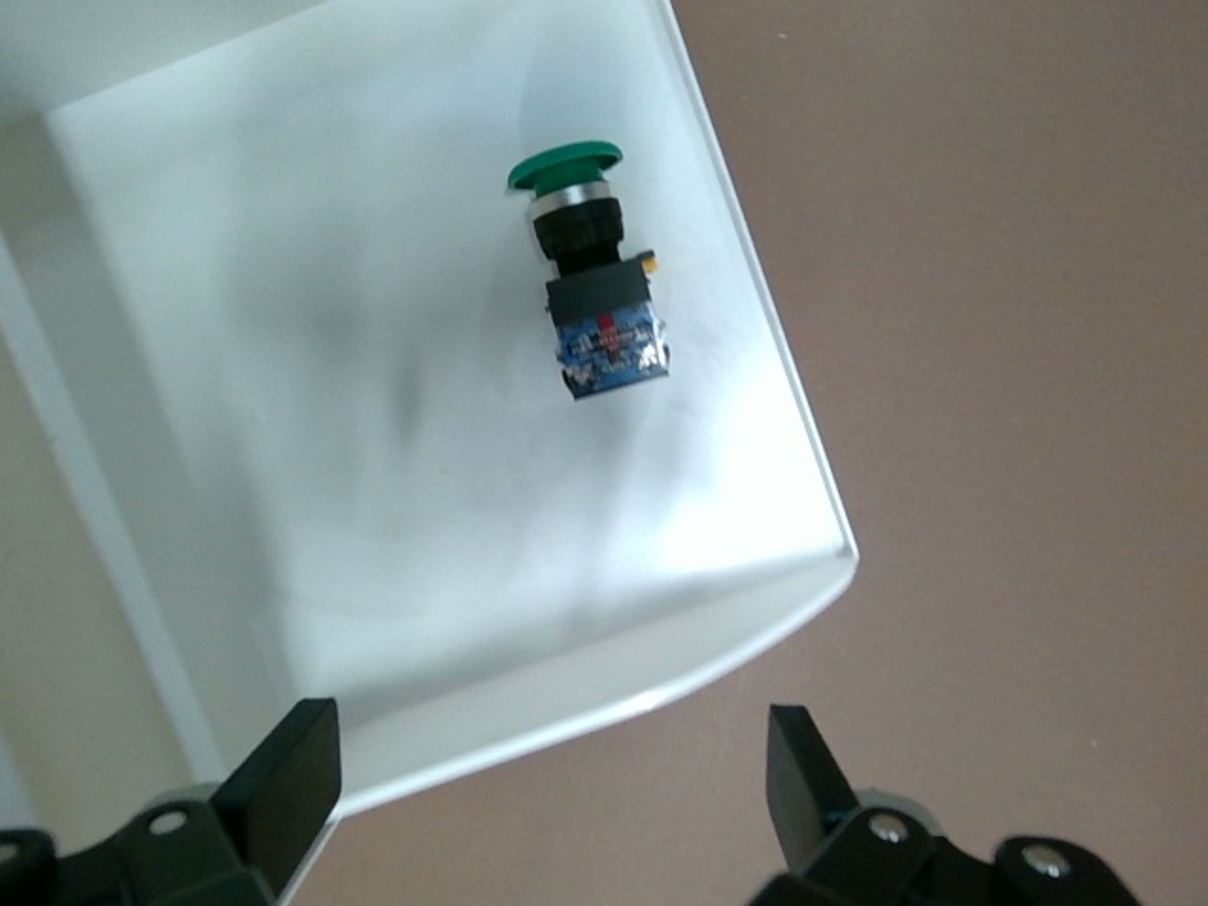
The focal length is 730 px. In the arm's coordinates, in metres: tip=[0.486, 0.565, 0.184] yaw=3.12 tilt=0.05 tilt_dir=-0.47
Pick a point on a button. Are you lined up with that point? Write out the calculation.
Button: at (595, 284)
Spot straight below the gripper: (592, 572)
Error right in the picture ≈ 0.005 m
Error up in the picture ≈ 0.109 m
Picture right, in the arm's axes = (cos(yaw), sin(yaw)) = (cos(3.12), sin(3.12)) = (-1.000, 0.022)
Picture up, in the arm's axes = (-sin(yaw), cos(yaw)) = (-0.022, -1.000)
Move = error right × picture right + error up × picture up = 0.005 × (-1.000, 0.022) + 0.109 × (-0.022, -1.000) = (-0.007, -0.109) m
Goal = tip + move = (0.486, 0.565) + (-0.007, -0.109) = (0.479, 0.456) m
Length of the move = √((-0.007)² + (-0.109)²) = 0.109 m
Lined up (within 0.02 m)? 0.109 ≥ 0.02, so no
